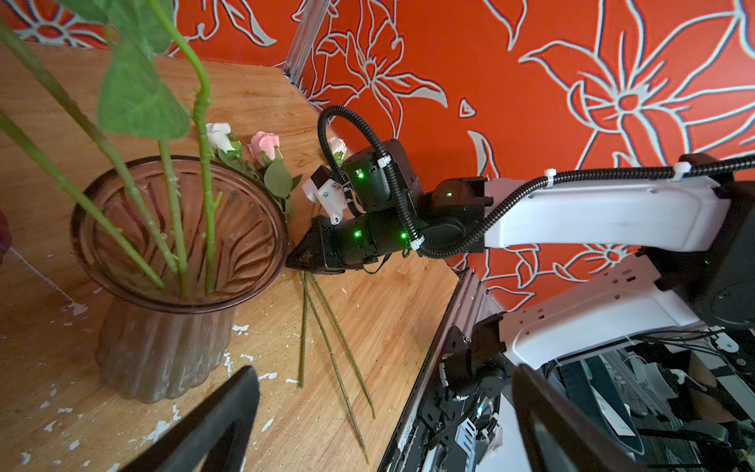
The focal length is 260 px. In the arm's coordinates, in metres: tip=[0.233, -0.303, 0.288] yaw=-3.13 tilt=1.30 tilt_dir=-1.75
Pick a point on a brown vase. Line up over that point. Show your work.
Brown vase: at (163, 333)
Where the gripper would land: (220, 462)
Error right in the picture ≈ -0.080 m
Error up in the picture ≈ 0.048 m
Picture right, in the arm's axes = (cos(yaw), sin(yaw)) = (cos(-3.13), sin(-3.13)) = (-1.000, -0.012)
Picture up, in the arm's axes = (-sin(yaw), cos(yaw)) = (0.012, -1.000)
Move = error right × picture right + error up × picture up = -0.080 × (-1.000, -0.012) + 0.048 × (0.012, -1.000) = (0.081, -0.047) m
New position = tip + move = (0.233, -0.303) + (0.081, -0.047) = (0.314, -0.350) m
Length of the move = √(0.081² + (-0.047)²) = 0.094 m
Lined up before the move (within 0.02 m)? 0.094 ≥ 0.02, so no
